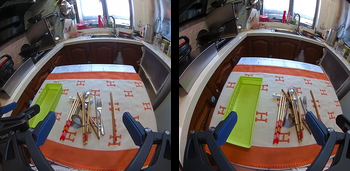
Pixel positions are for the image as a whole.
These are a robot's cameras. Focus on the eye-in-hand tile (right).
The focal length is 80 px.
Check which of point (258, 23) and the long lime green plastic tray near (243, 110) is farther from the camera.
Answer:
Point (258, 23).
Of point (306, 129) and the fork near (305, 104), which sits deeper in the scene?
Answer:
The fork near (305, 104).
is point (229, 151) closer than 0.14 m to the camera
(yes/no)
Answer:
No.
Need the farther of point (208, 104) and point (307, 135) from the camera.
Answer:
Point (208, 104).
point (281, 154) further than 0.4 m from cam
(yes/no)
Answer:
No.
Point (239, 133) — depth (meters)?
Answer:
0.254 m.
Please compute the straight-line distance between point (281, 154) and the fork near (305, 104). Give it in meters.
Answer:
0.241 m.
